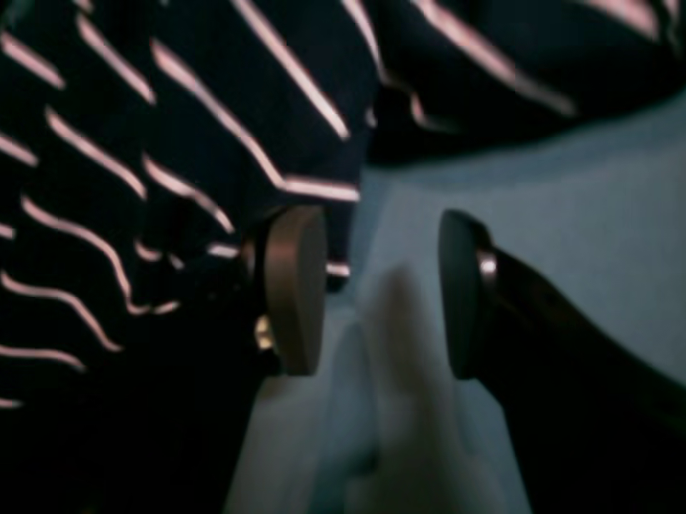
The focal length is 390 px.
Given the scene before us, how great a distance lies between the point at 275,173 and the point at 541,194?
0.302 feet

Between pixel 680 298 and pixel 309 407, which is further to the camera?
pixel 309 407

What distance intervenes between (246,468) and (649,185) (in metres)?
0.171

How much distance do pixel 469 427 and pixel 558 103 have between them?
0.107 m

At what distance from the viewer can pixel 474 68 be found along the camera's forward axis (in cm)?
12.0

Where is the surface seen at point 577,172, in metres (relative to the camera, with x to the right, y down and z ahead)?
(0.077, -0.028, 0.121)

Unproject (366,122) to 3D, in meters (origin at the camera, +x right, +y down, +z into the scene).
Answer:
(0.009, -0.047, 0.138)

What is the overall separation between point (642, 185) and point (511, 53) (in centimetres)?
5.7

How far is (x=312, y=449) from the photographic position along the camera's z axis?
143mm

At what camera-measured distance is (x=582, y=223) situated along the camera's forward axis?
11.7cm

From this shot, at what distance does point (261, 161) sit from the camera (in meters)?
0.142

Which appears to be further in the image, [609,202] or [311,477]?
[311,477]

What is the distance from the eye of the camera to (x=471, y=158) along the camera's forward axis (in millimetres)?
139

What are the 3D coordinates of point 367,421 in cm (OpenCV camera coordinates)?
(0.9, 5.7, 13.6)

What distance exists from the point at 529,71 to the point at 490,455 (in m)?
0.119

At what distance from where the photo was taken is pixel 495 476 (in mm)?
114

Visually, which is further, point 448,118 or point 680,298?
point 448,118

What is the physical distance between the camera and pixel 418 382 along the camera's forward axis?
0.131 meters

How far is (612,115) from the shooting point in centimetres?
11.9

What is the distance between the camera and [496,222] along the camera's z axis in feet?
0.427

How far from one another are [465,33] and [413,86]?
0.073ft
